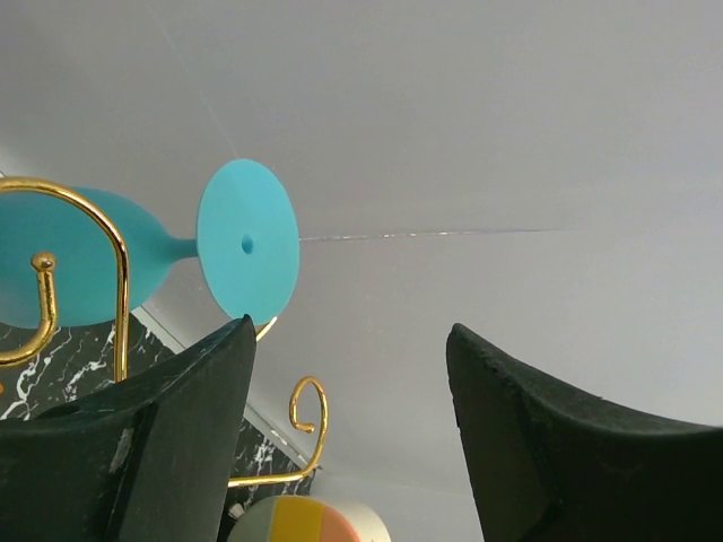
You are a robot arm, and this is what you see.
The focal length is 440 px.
The spot at pixel [88, 18] appears at a camera distance of 303 mm.
The spot at pixel [103, 289] is at a depth of 214 mm.
The camera's distance to the spot at pixel [592, 123] comes out to 302 mm.
In this photo, of the spot at pixel [295, 494] and the spot at pixel [649, 53], the more distant one is the spot at pixel [295, 494].
In this image, the depth of the spot at pixel [438, 197] is roughly 377 mm.
The spot at pixel [147, 165] is at a depth of 404 mm.
